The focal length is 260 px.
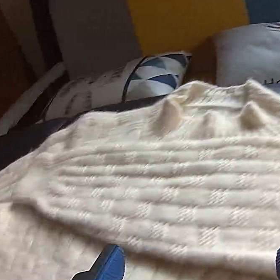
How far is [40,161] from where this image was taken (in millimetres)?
321

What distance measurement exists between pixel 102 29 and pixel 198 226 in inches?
34.99

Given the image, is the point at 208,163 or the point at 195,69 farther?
the point at 195,69

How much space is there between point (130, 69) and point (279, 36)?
1.395 feet

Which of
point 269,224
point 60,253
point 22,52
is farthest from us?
point 22,52

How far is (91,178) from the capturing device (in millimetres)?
249

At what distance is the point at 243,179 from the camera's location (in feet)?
0.589

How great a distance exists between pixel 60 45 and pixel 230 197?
1.038m

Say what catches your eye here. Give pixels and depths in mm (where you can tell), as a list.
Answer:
- triangle-pattern cushion [155,75]: 696 mm
- cream cable-knit sweater [205,201]

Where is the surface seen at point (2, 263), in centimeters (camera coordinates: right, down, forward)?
(-14.7, 11.5, 21.4)

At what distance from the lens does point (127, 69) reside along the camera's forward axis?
76.1cm

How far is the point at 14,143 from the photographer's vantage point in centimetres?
52.1

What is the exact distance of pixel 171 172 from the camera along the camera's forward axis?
213mm

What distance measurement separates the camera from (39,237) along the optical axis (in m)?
0.225

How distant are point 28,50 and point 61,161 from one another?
1.356m

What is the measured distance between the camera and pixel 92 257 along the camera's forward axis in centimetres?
18.6

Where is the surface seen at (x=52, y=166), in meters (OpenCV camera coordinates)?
(-0.105, 0.028, 0.295)

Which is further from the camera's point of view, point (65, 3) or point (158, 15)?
point (65, 3)
